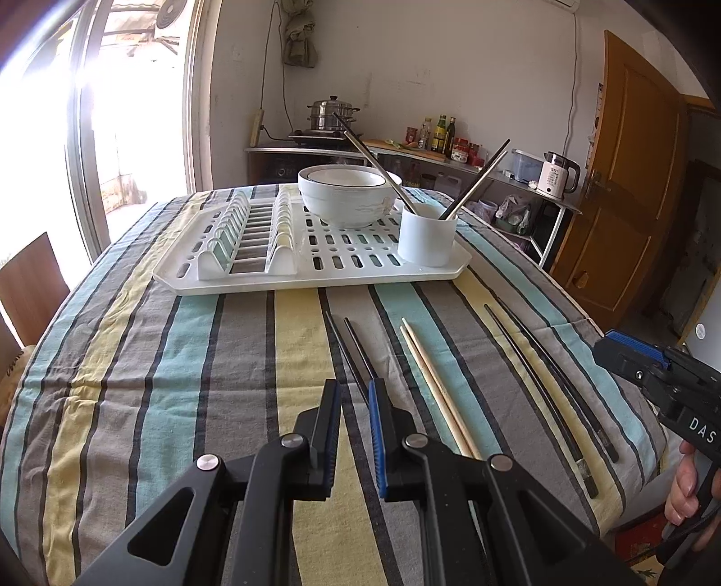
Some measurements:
- measured distance point (134,303) to the white drying rack seen at (289,270): 18.6 centimeters
- distance camera to the white holder cup seen at (427,239): 29.9 centimeters
- depth reading for the white drying rack seen at (289,270): 28.0 centimeters
- the white holder cup seen at (427,239) → point (491,190) length: 159.8 centimeters
- point (144,469) depth value: 12.0 centimeters
- point (277,208) z-depth: 41.3 centimeters
